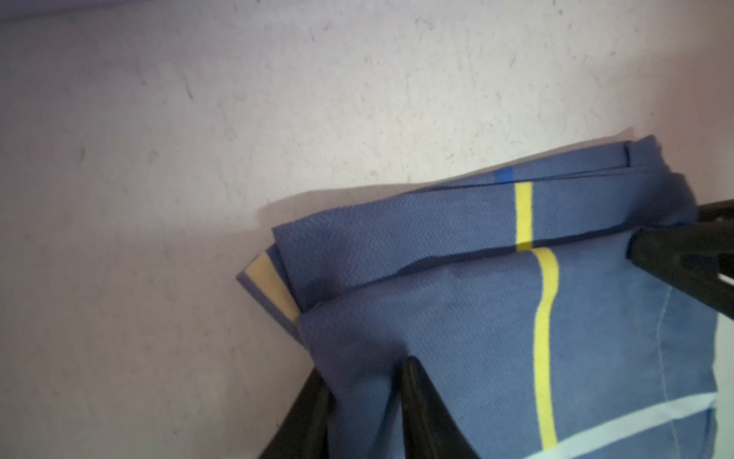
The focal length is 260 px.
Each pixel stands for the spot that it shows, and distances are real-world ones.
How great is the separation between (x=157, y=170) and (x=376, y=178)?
71mm

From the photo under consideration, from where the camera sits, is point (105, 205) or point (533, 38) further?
point (533, 38)

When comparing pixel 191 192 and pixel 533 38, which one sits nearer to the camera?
pixel 191 192

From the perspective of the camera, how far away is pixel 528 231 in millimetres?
110

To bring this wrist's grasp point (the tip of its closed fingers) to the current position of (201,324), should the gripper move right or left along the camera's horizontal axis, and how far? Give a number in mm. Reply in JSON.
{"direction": "left", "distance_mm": 56}

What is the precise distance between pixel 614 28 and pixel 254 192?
0.181 metres

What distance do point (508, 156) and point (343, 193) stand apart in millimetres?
74

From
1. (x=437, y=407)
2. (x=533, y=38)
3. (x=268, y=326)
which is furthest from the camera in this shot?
(x=533, y=38)

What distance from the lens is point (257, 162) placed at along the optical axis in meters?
0.087

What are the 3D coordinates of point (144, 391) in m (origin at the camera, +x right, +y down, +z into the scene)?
(-0.072, 0.050, 0.082)

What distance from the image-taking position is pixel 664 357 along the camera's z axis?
129 millimetres

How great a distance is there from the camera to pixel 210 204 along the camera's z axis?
0.084 m

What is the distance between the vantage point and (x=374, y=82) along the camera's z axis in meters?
0.095

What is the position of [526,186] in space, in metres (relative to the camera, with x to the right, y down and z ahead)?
(0.067, -0.015, 0.108)

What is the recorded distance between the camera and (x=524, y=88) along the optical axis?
112 millimetres

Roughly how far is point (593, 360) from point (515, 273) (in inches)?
2.44

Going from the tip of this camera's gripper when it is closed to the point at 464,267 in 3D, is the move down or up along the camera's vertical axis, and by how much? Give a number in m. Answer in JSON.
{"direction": "up", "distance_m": 0.035}

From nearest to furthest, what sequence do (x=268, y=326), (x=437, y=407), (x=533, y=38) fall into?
1. (x=437, y=407)
2. (x=268, y=326)
3. (x=533, y=38)

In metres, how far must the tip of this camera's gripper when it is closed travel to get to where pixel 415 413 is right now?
0.028

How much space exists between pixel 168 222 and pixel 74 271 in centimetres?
2.8

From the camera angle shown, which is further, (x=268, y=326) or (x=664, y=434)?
(x=664, y=434)

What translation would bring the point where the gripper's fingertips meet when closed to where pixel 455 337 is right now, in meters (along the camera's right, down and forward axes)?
(0.035, -0.009, 0.006)

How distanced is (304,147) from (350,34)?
4.1 cm

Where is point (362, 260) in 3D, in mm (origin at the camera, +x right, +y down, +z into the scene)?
(-2, 11, 91)

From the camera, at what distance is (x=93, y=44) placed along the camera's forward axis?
7.3 cm

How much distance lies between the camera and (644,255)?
0.371 feet

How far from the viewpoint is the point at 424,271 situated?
0.097 m
